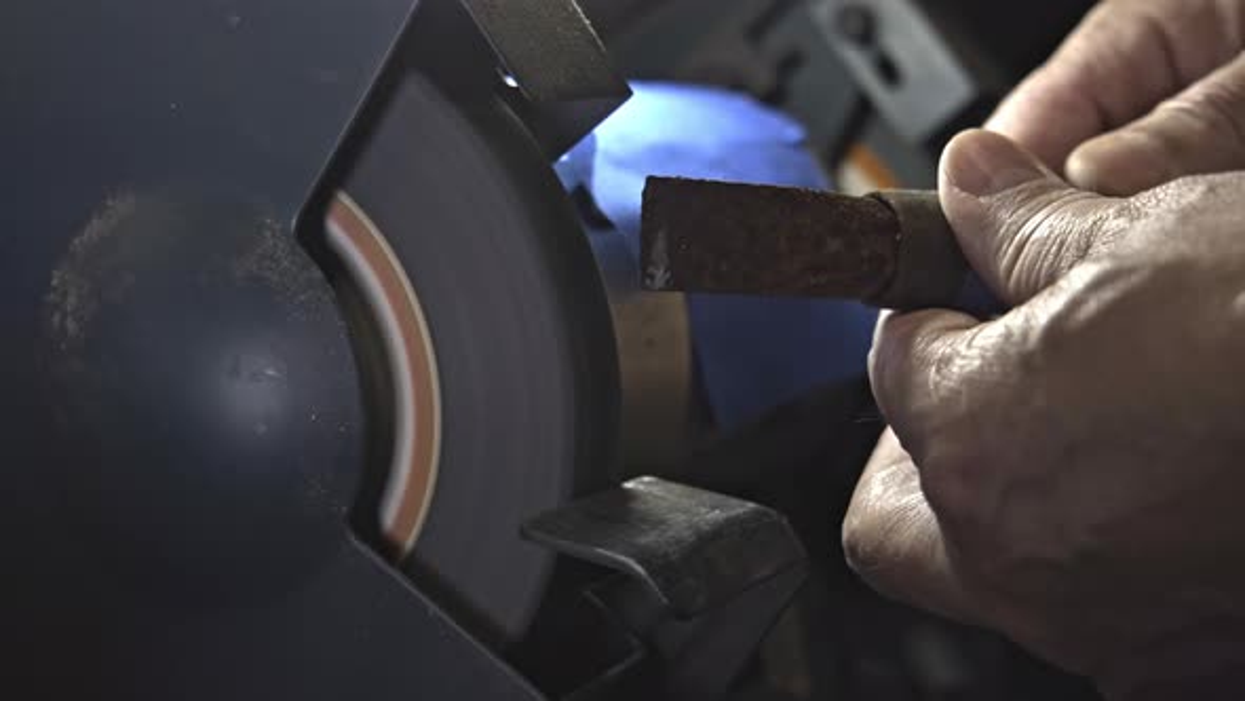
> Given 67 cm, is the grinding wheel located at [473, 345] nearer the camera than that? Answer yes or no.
yes
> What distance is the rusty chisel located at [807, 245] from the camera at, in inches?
Looks like 17.3 in.
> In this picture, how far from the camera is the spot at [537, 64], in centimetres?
Close to 46.3 cm.
